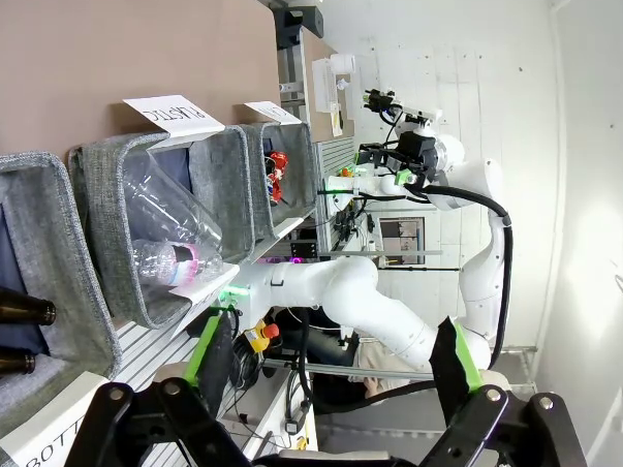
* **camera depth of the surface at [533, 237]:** 119.0 in.
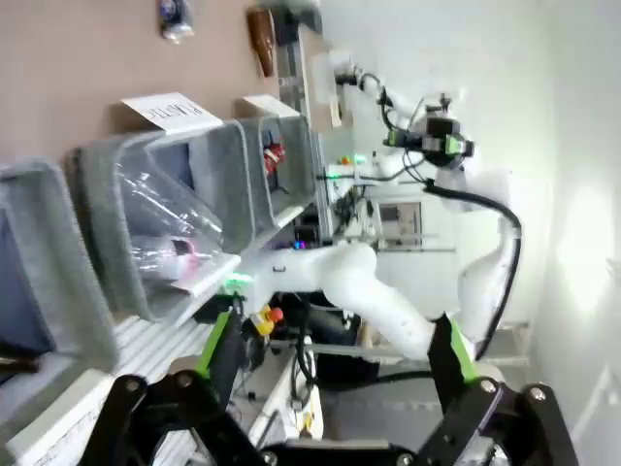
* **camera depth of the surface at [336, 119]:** 85.0 in.
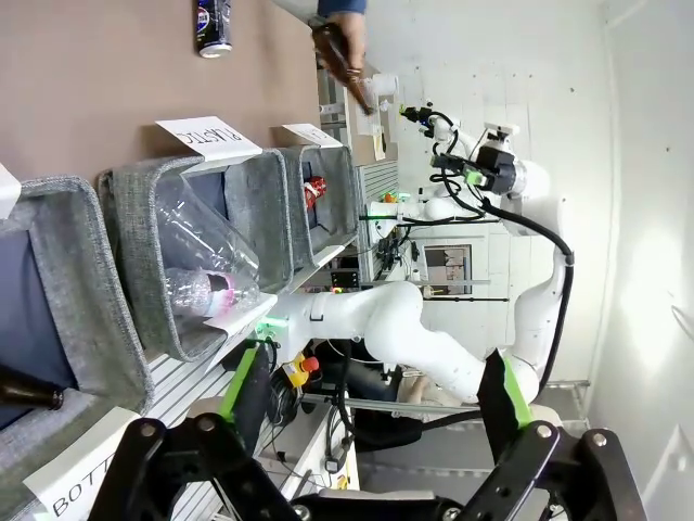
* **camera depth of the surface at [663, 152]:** 73.9 in.
